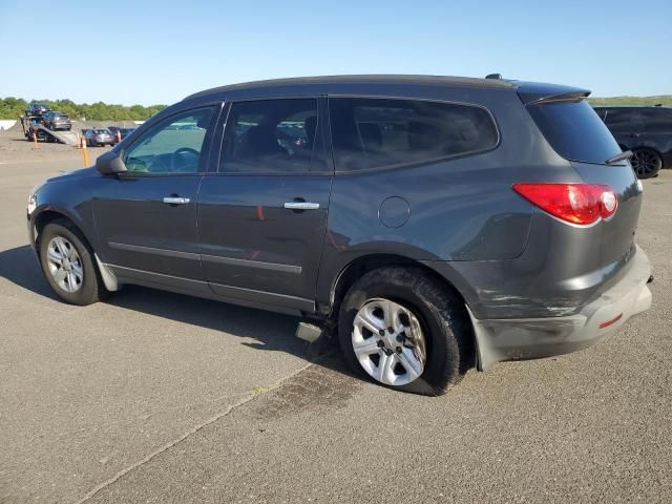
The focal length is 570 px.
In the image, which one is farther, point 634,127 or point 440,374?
point 634,127

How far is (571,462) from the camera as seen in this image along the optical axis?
2.70m

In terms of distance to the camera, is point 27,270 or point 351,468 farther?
point 27,270

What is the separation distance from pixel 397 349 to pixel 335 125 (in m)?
1.43

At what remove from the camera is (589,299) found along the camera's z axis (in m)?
2.99

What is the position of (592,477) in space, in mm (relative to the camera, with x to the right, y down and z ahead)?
(1160, 1018, 2580)

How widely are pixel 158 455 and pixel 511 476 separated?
1692 millimetres

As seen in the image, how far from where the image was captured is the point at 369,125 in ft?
11.3

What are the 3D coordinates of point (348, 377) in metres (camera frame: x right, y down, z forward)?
(0.08, 0.80, 3.64)

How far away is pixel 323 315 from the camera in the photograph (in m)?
3.73

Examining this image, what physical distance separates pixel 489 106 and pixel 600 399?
1773 millimetres

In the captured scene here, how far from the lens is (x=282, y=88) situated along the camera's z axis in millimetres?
3854

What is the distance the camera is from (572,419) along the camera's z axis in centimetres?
307

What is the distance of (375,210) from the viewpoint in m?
3.27

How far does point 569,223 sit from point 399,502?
156cm

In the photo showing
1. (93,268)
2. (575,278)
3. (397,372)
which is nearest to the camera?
(575,278)

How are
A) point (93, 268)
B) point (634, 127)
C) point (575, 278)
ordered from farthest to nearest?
1. point (634, 127)
2. point (93, 268)
3. point (575, 278)

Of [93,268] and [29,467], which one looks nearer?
[29,467]

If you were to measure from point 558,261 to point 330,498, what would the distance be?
1.58m

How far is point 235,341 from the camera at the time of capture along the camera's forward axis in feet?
13.8

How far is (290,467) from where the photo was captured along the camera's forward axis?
8.87 feet

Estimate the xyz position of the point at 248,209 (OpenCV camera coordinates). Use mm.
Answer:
(-576, -279, 3748)

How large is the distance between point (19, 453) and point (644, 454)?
120 inches
